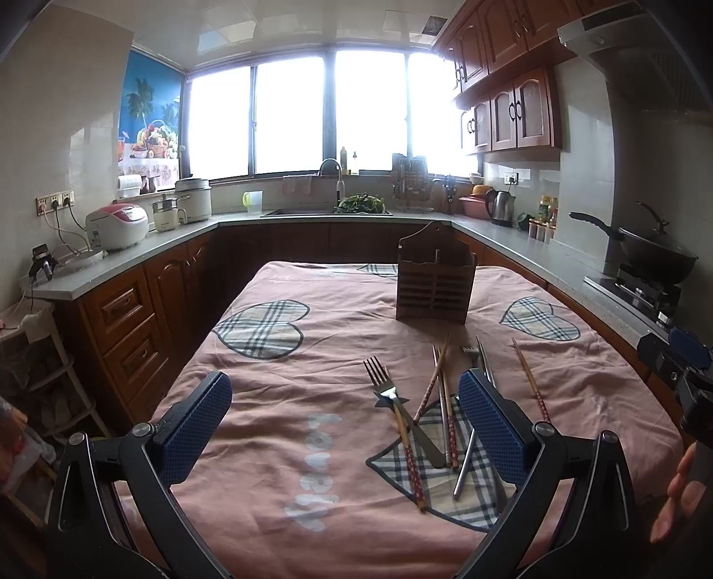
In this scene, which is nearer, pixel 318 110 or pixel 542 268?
pixel 542 268

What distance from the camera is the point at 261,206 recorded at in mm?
1881

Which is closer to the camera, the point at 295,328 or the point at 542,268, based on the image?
the point at 295,328

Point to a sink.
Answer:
[330,211]

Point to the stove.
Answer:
[645, 295]

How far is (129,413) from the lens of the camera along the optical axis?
2.495 ft

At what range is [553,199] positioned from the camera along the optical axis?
1.121 m

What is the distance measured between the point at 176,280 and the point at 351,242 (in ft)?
3.244

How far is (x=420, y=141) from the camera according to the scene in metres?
2.006

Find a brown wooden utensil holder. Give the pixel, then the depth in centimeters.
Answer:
(435, 279), 48.2 centimeters

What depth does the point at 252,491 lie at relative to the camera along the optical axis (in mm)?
197

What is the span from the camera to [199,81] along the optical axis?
1755 mm

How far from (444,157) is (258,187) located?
1.566 meters

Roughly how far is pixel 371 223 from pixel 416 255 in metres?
1.065

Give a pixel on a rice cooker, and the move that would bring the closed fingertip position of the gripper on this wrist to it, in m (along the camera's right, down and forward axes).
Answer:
(117, 225), offset (-1.007, -0.332, 0.763)

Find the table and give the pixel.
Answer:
(276, 401)

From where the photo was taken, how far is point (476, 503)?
0.580 feet

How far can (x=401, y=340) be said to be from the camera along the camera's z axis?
0.451m

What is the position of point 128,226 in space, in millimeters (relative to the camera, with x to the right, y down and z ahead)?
(-975, -301, 943)

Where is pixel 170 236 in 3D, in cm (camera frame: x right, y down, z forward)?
(-89.2, -28.7, 120.5)

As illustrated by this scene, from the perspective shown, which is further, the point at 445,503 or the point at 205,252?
the point at 205,252

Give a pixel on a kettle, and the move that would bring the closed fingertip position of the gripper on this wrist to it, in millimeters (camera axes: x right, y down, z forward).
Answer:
(501,207), offset (996, -564, 1331)

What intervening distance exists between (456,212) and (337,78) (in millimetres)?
1509
